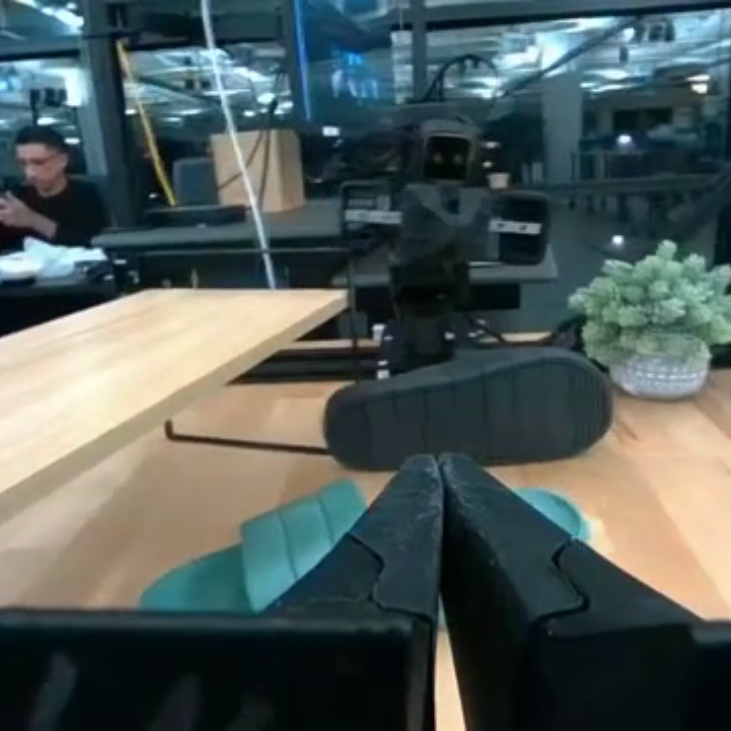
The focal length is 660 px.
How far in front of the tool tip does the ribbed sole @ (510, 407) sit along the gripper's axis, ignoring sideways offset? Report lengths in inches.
15.5 in or so.
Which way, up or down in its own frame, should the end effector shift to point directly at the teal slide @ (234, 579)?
It's down in the gripper's frame.
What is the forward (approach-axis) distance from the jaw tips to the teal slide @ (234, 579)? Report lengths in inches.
Roughly 8.1 in ahead of the tips.
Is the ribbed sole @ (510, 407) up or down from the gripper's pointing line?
Go down.
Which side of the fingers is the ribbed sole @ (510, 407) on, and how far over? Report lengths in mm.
That's 99 mm right.
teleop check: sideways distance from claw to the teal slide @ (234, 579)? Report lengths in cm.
Roughly 8.8 cm left.
